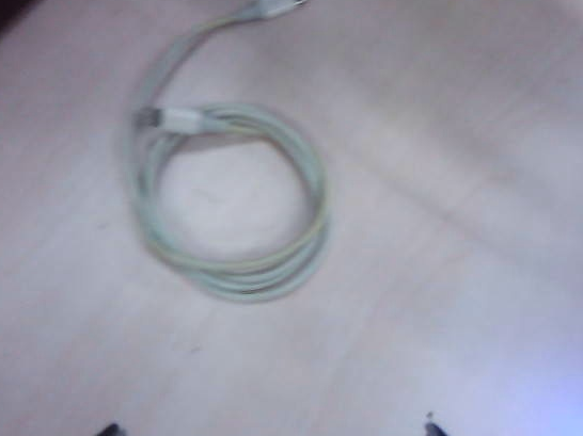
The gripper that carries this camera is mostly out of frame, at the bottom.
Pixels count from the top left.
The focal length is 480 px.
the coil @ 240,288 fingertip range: 10.5 centimeters
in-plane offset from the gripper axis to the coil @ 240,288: left by 2.4 centimeters / down by 3.2 centimeters
